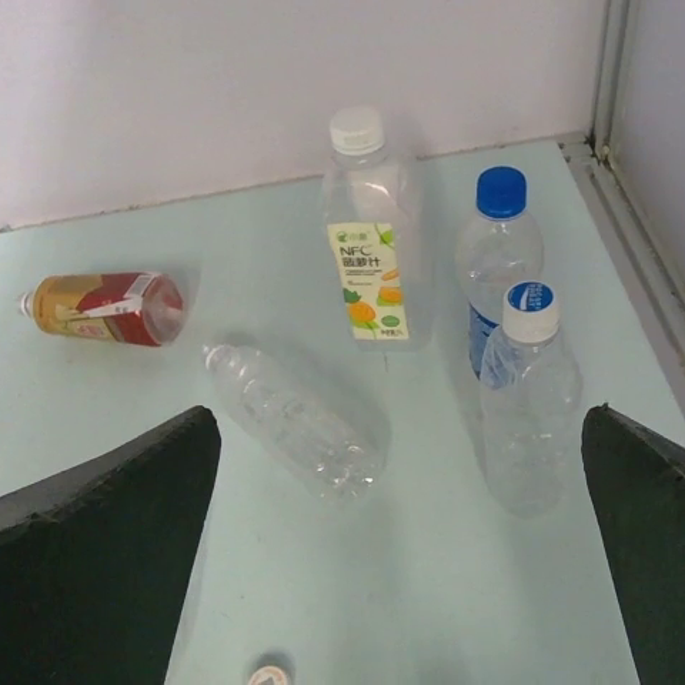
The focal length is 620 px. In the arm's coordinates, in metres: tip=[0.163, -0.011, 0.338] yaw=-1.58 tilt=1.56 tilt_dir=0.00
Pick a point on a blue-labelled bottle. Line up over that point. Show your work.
Blue-labelled bottle: pixel (497, 257)
Spot straight below the gripper: (470, 680)
Offset right in the image: about 0.040 m
Offset up in the image: about 0.202 m
Image right, in the arm's axes = (cos(yaw), sin(yaw)) = (cos(-1.58), sin(-1.58)) = (-0.009, -1.000)
Image up, in the arm's axes = (-sin(yaw), cos(yaw)) = (1.000, -0.009)
Move = offset right * image right + offset up * image up = 0.040 * (-0.009, -1.000) + 0.202 * (1.000, -0.009) = (0.202, -0.042) m
Target = tip + move = (0.163, -0.011) + (0.202, -0.042) = (0.365, -0.053) m
Length of the move = sqrt(0.202^2 + (-0.042)^2) = 0.206 m
Lined up before moving (within 0.02 m)? 0.206 >= 0.02, so no
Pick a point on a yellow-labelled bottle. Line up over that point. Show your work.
Yellow-labelled bottle: pixel (368, 236)
Spot straight below the gripper: (470, 680)
Offset right in the image: about -0.052 m
Offset up in the image: about 0.281 m
Image right, in the arm's axes = (cos(yaw), sin(yaw)) = (cos(-1.58), sin(-1.58)) = (-0.009, -1.000)
Image up, in the arm's axes = (-sin(yaw), cos(yaw)) = (1.000, -0.009)
Move = offset right * image right + offset up * image up = -0.052 * (-0.009, -1.000) + 0.281 * (1.000, -0.009) = (0.281, 0.049) m
Target = tip + move = (0.163, -0.011) + (0.281, 0.049) = (0.444, 0.038) m
Length of the move = sqrt(0.281^2 + 0.049^2) = 0.285 m
Lined up before moving (within 0.02 m)? 0.285 >= 0.02, so no
